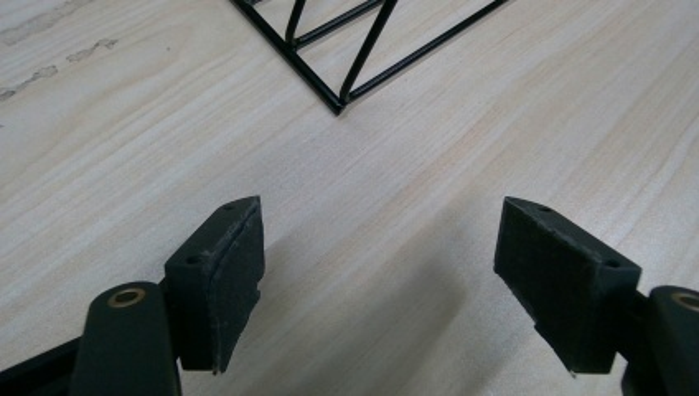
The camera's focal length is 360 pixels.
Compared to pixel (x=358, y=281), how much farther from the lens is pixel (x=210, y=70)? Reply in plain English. By about 2.3 cm.
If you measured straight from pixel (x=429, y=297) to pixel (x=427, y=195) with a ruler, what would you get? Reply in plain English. Around 3.6 cm, point to point.
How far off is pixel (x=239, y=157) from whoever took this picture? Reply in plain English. The depth is 12.7 cm.
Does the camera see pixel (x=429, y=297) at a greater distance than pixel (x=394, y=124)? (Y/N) N.
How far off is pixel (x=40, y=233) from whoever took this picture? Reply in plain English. About 11.3 cm from the camera.
